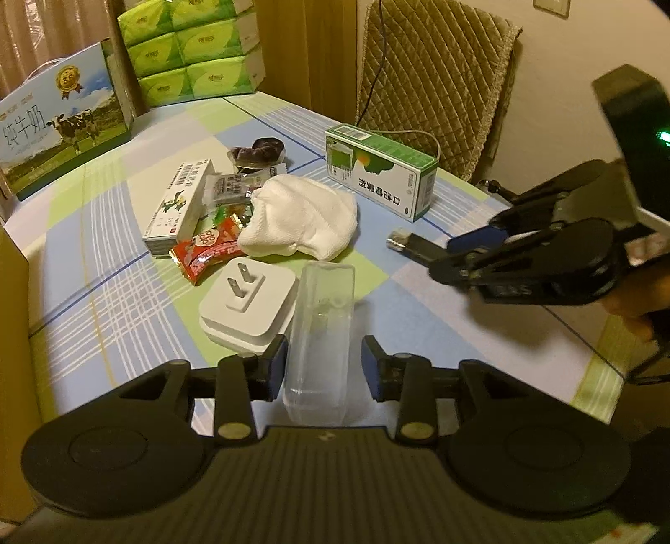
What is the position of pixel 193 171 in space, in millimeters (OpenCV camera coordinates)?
(-145, -102, 309)

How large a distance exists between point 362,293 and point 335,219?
6.3cm

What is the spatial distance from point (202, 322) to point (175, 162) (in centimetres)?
28.0

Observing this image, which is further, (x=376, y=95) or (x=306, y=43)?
(x=376, y=95)

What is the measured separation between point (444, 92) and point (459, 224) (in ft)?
1.81

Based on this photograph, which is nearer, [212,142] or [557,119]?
[212,142]

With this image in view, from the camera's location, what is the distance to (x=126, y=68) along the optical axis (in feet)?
1.58

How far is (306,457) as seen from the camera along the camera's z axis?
0.05 metres

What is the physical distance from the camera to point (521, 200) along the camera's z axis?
199 millimetres

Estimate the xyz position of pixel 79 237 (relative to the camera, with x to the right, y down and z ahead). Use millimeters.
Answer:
(-301, -34, 293)

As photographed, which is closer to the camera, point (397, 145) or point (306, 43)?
point (397, 145)

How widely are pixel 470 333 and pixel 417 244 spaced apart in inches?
3.27

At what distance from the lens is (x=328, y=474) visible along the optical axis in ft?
0.16

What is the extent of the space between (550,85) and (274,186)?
0.69 metres

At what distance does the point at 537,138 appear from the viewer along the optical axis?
1.931 ft

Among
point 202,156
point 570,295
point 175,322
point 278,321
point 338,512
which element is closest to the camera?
point 338,512

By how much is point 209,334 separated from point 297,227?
0.10 m

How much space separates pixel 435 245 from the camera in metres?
0.24

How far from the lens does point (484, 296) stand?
0.16 metres

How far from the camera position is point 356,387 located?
18.4 centimetres

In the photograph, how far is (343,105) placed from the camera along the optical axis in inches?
37.12

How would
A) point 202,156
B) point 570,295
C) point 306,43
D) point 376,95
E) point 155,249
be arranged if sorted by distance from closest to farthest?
1. point 570,295
2. point 155,249
3. point 202,156
4. point 306,43
5. point 376,95

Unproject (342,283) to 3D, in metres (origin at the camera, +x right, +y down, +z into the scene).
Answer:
(0.008, 0.009, 0.149)
